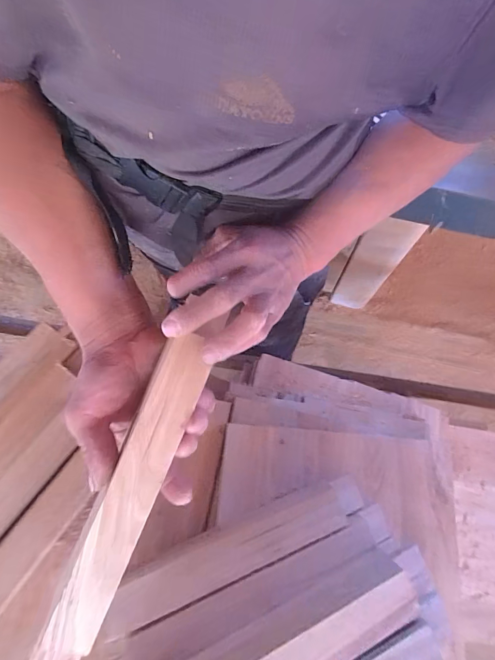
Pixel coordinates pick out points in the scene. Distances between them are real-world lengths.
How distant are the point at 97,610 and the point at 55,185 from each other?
0.332 metres

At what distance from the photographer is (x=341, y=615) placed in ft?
1.166

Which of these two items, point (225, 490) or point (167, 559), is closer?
point (167, 559)

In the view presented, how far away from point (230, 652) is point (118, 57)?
0.478 metres

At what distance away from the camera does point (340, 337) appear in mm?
1284

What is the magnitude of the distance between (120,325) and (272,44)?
0.806ft

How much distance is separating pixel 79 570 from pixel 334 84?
38.6 cm

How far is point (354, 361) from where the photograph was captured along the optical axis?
1.271 meters

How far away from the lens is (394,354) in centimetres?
128.5

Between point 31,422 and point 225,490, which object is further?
point 225,490

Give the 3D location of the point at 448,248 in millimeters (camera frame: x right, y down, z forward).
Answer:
(822, -339, 1398)

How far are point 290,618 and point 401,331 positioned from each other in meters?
1.089

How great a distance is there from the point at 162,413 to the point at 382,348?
1.131m

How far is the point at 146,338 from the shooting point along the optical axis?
1.098ft

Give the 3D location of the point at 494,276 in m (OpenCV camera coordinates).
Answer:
(0.991, -0.222, 1.380)

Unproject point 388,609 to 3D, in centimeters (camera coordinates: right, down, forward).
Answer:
(12.9, 24.6, 35.8)

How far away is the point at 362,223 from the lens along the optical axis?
33.8cm

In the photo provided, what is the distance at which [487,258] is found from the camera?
1.400 metres

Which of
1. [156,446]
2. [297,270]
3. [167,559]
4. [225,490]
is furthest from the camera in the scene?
[225,490]

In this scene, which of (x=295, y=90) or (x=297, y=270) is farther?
(x=297, y=270)

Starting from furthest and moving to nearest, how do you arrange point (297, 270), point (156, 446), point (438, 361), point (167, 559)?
1. point (438, 361)
2. point (167, 559)
3. point (297, 270)
4. point (156, 446)

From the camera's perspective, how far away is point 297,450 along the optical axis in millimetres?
471

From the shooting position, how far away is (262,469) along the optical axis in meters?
0.462
